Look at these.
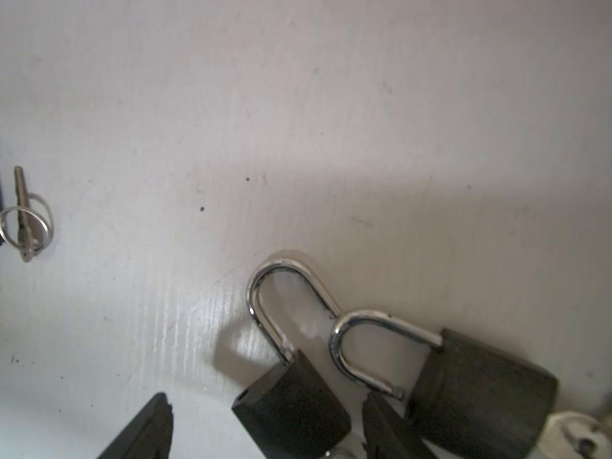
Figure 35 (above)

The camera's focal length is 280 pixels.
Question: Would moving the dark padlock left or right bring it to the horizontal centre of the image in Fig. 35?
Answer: left

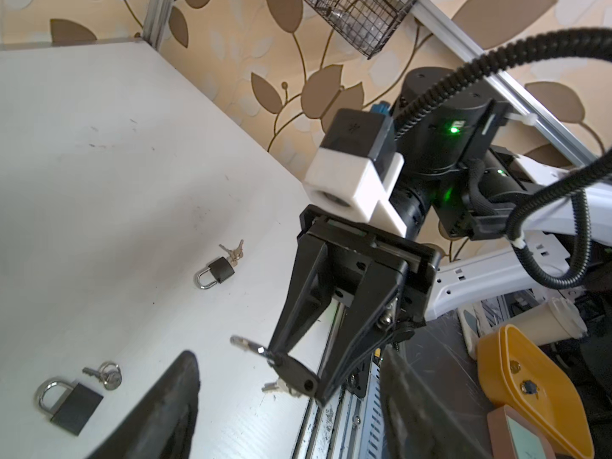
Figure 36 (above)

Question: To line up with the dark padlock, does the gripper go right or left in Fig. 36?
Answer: left

